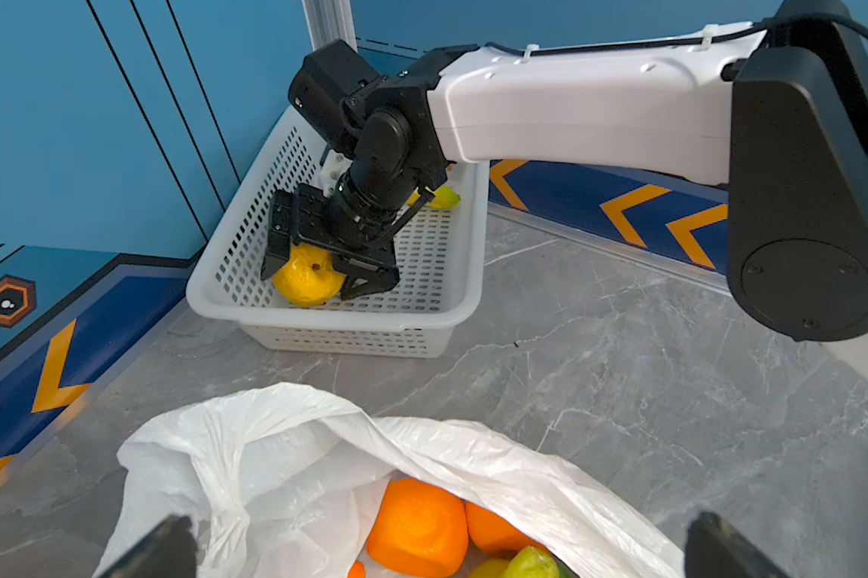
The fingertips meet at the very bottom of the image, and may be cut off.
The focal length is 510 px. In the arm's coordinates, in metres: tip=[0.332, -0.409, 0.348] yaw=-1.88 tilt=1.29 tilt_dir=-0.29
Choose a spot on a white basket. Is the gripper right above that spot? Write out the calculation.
White basket: at (401, 324)
Where the gripper would land: below the picture
Offset right in the picture ≈ -0.040 m
Offset up in the picture ≈ 0.232 m
Picture right, in the arm's axes = (cos(yaw), sin(yaw)) = (cos(-1.88), sin(-1.88)) = (-0.304, -0.953)
Picture up, in the arm's axes = (-sin(yaw), cos(yaw)) = (0.953, -0.304)
Move = offset right × picture right + offset up × picture up = -0.040 × (-0.304, -0.953) + 0.232 × (0.953, -0.304) = (0.233, -0.032) m
New position = tip + move = (0.332, -0.409) + (0.233, -0.032) = (0.565, -0.441) m
Length of the move = √(0.233² + (-0.032)²) = 0.235 m
Lined up (within 0.02 m)? 0.235 ≥ 0.02, so no
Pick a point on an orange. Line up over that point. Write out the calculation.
Orange: at (421, 531)
Where the gripper would land: below the picture
Offset right in the picture ≈ -0.024 m
Offset up in the picture ≈ 0.098 m
Picture right, in the arm's axes = (cos(yaw), sin(yaw)) = (cos(-1.88), sin(-1.88)) = (-0.304, -0.953)
Picture up, in the arm's axes = (-sin(yaw), cos(yaw)) = (0.953, -0.304)
Move = offset right × picture right + offset up × picture up = -0.024 × (-0.304, -0.953) + 0.098 × (0.953, -0.304) = (0.101, -0.007) m
New position = tip + move = (0.332, -0.409) + (0.101, -0.007) = (0.433, -0.416) m
Length of the move = √(0.101² + (-0.007)²) = 0.101 m
Lined up before moving (within 0.02 m)? 0.101 ≥ 0.02, so no
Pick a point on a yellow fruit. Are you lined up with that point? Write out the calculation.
Yellow fruit: at (306, 280)
Where the gripper would land: below the picture
Offset right in the picture ≈ -0.138 m
Offset up in the picture ≈ 0.307 m
Picture right, in the arm's axes = (cos(yaw), sin(yaw)) = (cos(-1.88), sin(-1.88)) = (-0.304, -0.953)
Picture up, in the arm's axes = (-sin(yaw), cos(yaw)) = (0.953, -0.304)
Move = offset right × picture right + offset up × picture up = -0.138 × (-0.304, -0.953) + 0.307 × (0.953, -0.304) = (0.335, 0.038) m
New position = tip + move = (0.332, -0.409) + (0.335, 0.038) = (0.667, -0.371) m
Length of the move = √(0.335² + 0.038²) = 0.337 m
Lined up (within 0.02 m)? 0.337 ≥ 0.02, so no
